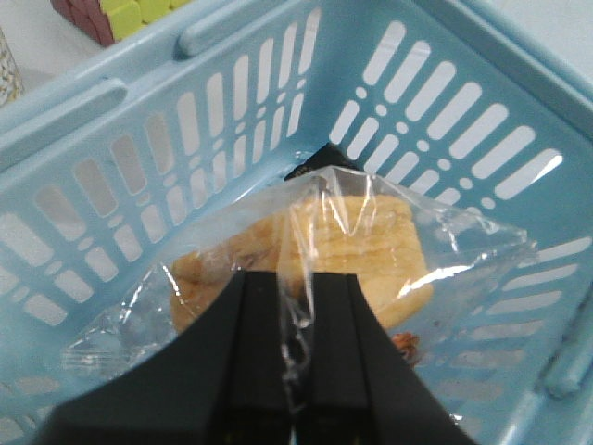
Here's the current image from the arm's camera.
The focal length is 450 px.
camera depth of the surface at 468,144 - 29 cm
farther of the surface at 517,134 and the surface at 357,429 - the surface at 517,134
viewer distance to the surface at 18,303 - 24 cm
the surface at 536,299 vs the surface at 358,392 closest - the surface at 358,392
